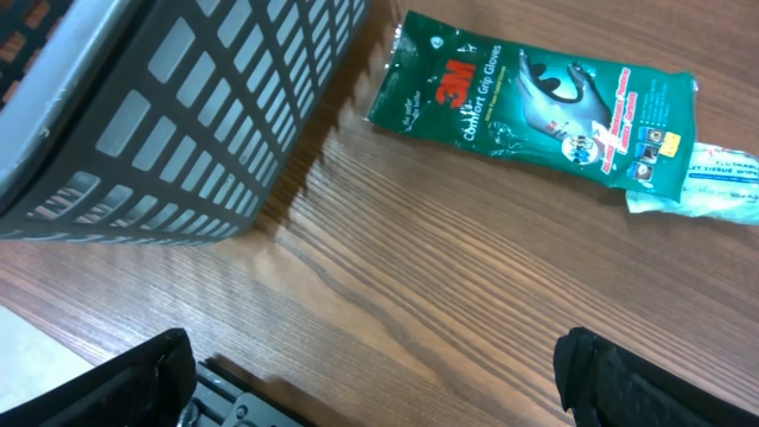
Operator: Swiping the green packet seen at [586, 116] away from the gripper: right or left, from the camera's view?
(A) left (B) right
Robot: (B)
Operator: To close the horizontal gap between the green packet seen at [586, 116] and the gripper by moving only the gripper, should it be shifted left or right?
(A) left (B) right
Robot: (B)
